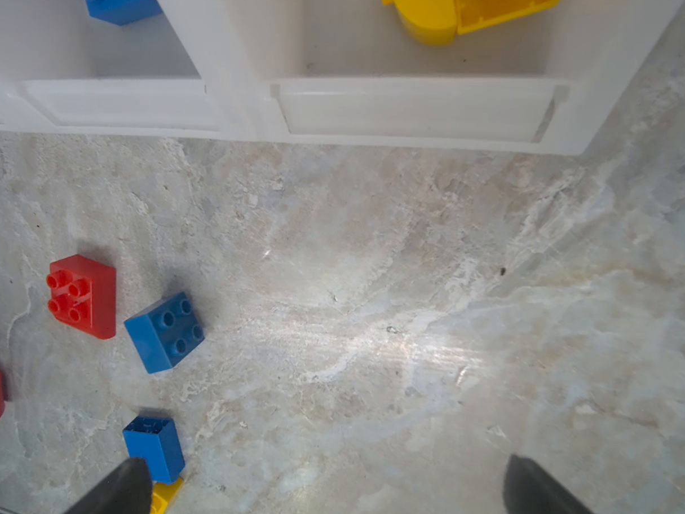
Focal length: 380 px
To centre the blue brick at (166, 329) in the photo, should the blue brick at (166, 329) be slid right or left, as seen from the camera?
right
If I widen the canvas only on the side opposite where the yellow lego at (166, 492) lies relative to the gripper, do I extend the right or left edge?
right
